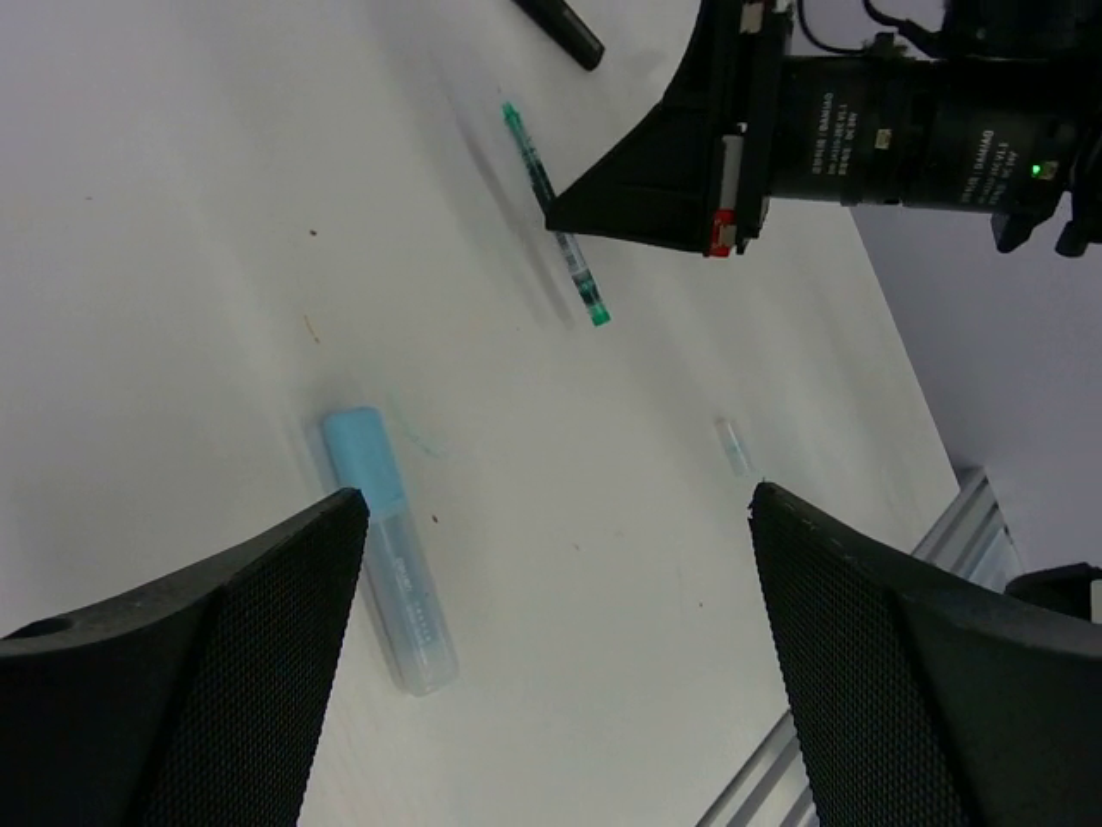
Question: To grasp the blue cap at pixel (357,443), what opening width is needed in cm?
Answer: Around 2.3 cm.

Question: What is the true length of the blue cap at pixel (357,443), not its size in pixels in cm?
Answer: Around 4.5 cm.

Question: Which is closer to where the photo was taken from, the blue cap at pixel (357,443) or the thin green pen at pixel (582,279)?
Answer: The blue cap.

